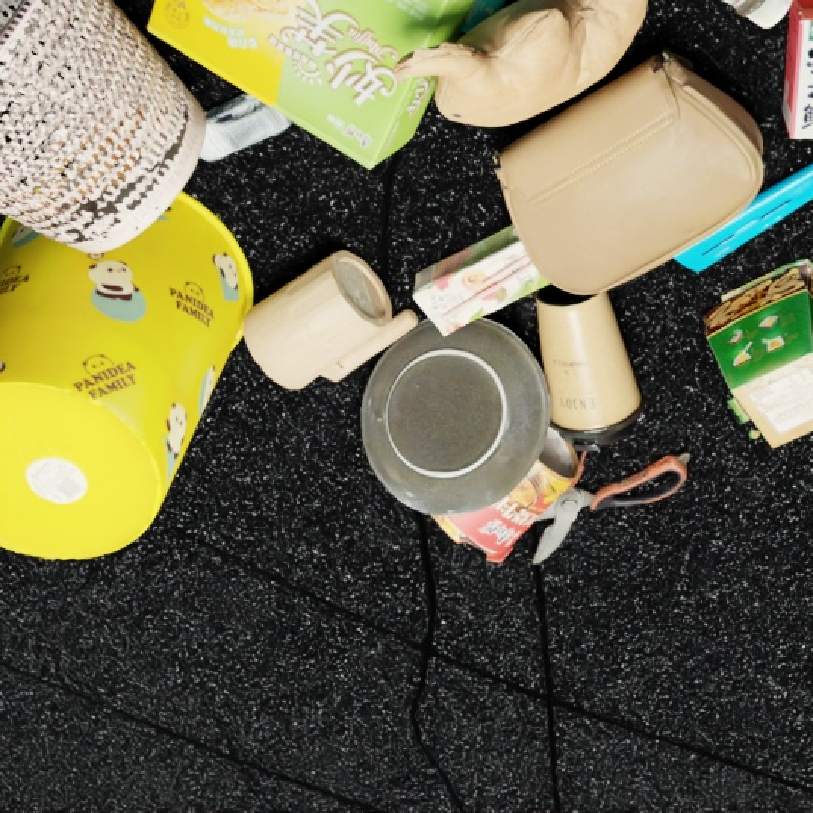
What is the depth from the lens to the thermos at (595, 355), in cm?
122.2
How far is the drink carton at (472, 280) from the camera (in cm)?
119.7
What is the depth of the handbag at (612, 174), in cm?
110.4
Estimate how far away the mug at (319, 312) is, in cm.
122.2
